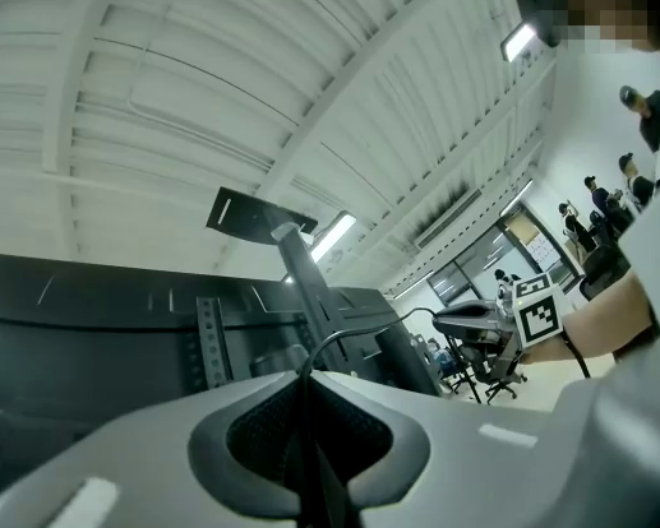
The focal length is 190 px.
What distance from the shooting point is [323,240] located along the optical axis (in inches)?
65.65

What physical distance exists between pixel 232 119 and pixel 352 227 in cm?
179.4

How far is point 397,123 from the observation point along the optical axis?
1529 mm

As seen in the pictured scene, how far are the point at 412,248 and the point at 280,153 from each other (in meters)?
2.939

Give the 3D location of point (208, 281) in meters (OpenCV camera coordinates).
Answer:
(-0.215, 0.029, 0.299)

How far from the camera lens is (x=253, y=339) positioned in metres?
0.258

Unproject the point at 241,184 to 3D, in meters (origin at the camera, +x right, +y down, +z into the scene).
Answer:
(-0.671, -0.642, 1.358)

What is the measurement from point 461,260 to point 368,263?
3219mm

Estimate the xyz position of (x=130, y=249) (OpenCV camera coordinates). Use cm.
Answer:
(-172.6, -17.1, 115.9)

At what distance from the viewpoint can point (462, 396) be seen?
106.13 inches

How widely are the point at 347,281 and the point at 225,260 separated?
2303 mm

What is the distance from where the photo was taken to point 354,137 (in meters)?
1.481

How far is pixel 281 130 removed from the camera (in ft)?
3.911

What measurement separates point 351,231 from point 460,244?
379.2cm

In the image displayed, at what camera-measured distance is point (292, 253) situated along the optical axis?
0.315 meters

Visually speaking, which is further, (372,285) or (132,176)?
(372,285)

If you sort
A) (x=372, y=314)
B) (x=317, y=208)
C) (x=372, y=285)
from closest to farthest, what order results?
(x=372, y=314)
(x=317, y=208)
(x=372, y=285)

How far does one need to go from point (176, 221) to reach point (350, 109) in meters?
1.632

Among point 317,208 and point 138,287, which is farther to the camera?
point 317,208

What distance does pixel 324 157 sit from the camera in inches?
59.83

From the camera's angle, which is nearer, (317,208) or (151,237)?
(151,237)

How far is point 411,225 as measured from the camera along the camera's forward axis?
305.1cm

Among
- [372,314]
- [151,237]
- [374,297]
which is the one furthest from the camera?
[151,237]
